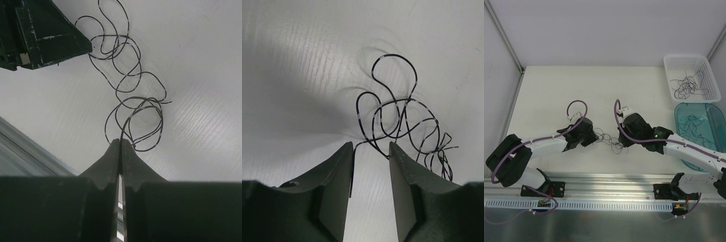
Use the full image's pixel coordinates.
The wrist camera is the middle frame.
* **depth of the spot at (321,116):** 142 millimeters
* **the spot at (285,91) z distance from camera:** 124 millimeters
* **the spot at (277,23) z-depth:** 110 millimeters
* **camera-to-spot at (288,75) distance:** 122 millimeters
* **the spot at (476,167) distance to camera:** 299 millimeters
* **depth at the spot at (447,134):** 227 millimeters
